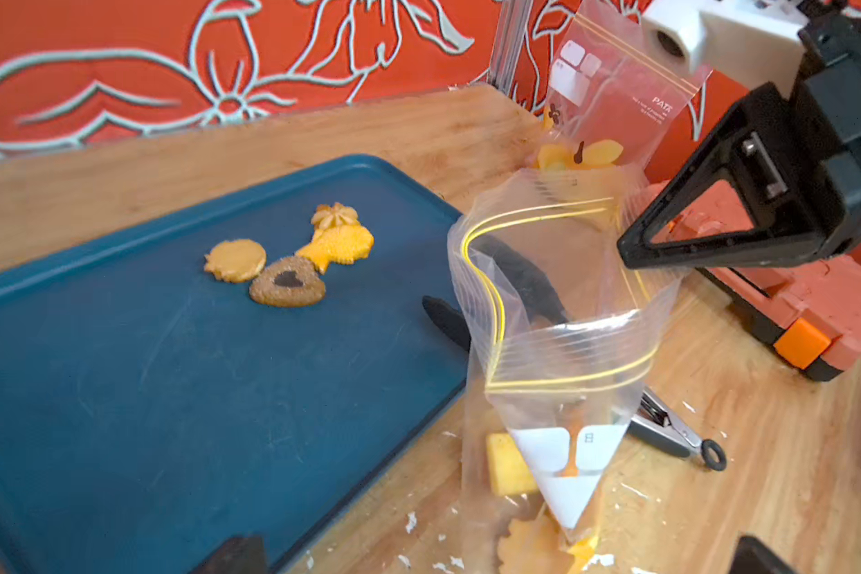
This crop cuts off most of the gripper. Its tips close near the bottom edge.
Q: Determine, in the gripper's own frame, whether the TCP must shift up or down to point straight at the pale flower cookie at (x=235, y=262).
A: down
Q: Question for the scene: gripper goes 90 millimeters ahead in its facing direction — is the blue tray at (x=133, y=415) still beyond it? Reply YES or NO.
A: YES
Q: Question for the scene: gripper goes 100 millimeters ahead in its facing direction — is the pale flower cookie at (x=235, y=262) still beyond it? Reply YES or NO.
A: YES
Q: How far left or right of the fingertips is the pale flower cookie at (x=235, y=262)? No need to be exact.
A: left by 20 centimeters
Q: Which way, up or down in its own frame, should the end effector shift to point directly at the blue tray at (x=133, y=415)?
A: down
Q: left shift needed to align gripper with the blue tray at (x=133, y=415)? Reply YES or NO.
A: YES
